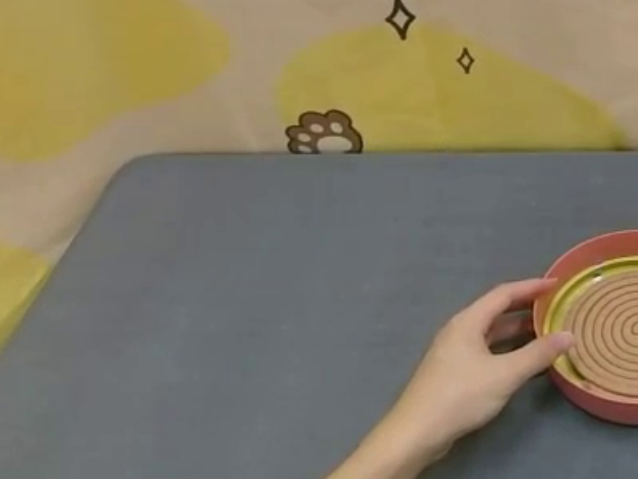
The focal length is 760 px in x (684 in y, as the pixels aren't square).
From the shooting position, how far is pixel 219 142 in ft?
2.711

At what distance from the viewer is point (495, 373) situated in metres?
0.498

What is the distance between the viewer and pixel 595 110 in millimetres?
689

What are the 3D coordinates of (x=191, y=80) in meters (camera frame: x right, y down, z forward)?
(-0.112, -0.164, 0.772)

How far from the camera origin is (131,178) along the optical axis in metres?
0.854

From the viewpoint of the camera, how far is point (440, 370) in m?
0.510

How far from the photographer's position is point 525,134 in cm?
73.0

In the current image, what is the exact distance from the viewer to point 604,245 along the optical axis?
1.899 feet

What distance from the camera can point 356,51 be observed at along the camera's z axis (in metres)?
0.709

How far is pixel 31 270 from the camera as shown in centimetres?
80.6
